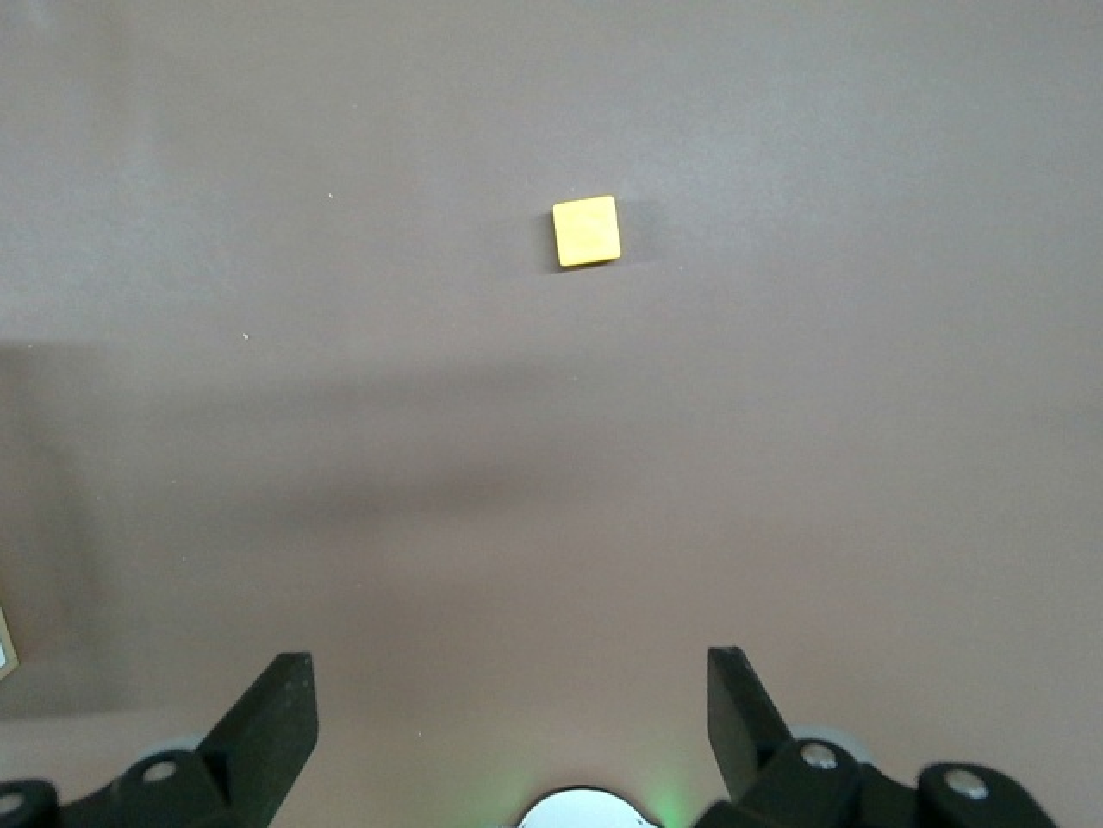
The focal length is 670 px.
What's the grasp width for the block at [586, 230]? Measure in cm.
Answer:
6 cm
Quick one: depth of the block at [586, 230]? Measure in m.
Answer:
0.55 m
